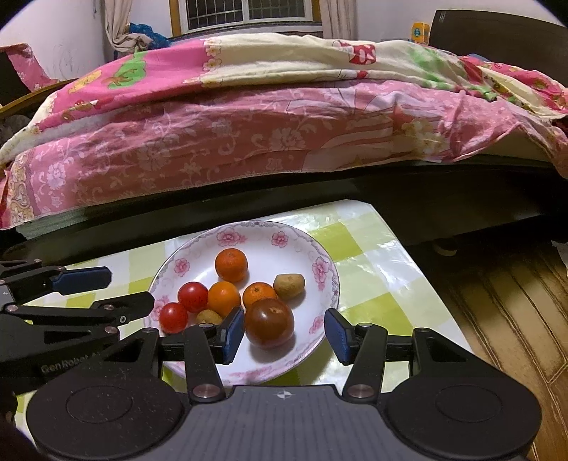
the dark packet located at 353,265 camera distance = Not in view
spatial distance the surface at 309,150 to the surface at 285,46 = 16.5cm
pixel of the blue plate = Not visible
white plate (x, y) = 319,266
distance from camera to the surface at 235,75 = 27.2cm
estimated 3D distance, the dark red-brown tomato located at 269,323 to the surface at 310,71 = 31.0cm
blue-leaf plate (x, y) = Blue-leaf plate not found
